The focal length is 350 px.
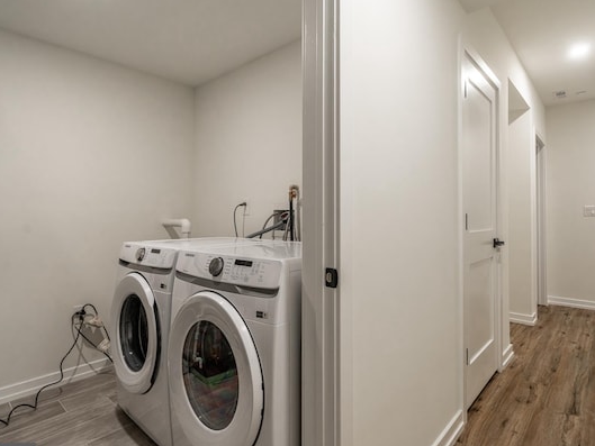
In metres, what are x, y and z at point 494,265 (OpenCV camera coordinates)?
(1.35, 0.29, 2.34)

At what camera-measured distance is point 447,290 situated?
1678 millimetres

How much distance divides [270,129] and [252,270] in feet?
5.46

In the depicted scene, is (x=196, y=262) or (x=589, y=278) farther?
(x=589, y=278)

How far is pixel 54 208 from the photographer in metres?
2.52

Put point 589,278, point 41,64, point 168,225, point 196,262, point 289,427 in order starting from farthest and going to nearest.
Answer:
1. point 589,278
2. point 168,225
3. point 41,64
4. point 196,262
5. point 289,427

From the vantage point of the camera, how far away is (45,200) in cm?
248

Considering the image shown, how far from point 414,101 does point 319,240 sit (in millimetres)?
781

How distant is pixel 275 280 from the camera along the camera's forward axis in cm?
117

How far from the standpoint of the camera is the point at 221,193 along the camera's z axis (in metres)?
3.07

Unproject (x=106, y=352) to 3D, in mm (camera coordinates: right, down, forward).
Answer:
(-1376, 937, 2630)

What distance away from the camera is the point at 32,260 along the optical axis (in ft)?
7.96

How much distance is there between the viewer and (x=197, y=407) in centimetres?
144

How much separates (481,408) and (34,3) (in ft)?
11.2

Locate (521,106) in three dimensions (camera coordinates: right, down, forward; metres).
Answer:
(2.03, -1.06, 3.11)

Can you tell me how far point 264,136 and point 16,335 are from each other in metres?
2.10

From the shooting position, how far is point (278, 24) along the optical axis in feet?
7.54

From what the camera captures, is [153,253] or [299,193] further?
[299,193]

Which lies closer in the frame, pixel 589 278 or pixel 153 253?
pixel 153 253

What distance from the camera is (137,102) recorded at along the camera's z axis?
9.63 feet

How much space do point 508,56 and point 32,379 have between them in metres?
4.09

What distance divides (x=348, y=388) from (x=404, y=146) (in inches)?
35.5

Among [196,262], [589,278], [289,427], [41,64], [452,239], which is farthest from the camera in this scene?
[589,278]
